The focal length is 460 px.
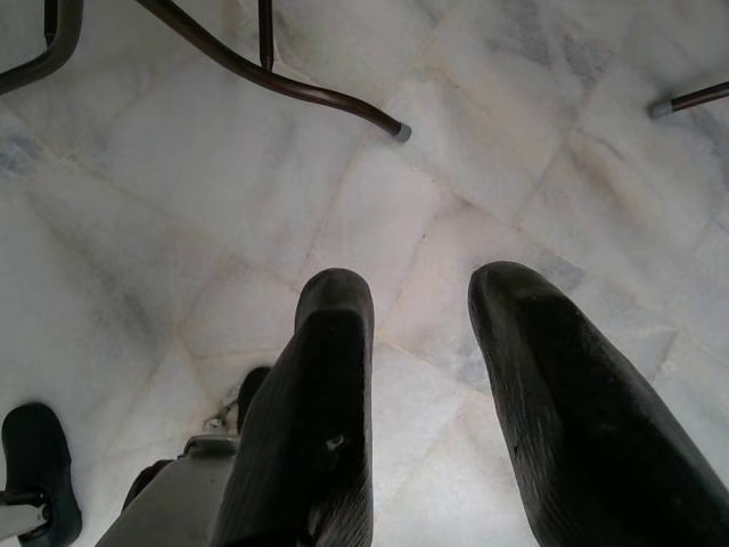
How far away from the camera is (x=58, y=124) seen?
26.23 inches

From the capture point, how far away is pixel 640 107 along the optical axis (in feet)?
2.583

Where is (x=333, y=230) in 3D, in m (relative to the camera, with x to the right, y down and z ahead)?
(-0.049, -0.061, 0.693)

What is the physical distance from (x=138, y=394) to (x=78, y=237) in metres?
0.241

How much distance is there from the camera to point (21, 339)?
636 mm

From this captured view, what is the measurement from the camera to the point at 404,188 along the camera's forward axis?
0.712m

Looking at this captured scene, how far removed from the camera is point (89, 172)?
66.4cm

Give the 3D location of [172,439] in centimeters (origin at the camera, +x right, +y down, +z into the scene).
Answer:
(-27.2, 23.5, 64.4)

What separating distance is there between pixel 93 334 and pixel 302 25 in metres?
0.557

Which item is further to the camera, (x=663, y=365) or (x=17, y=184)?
(x=663, y=365)

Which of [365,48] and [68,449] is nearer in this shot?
[68,449]

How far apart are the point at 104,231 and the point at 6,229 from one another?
5.24 inches

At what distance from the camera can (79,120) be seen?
669 mm

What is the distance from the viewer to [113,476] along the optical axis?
633 mm

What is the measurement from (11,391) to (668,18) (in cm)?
122.1

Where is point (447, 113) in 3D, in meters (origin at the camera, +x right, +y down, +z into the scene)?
(0.129, -0.252, 0.730)

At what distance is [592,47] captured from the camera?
785mm

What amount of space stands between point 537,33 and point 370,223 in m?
0.437

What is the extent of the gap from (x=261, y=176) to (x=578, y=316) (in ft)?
2.115

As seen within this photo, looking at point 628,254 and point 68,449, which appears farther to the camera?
point 628,254

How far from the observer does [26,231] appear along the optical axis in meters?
0.649
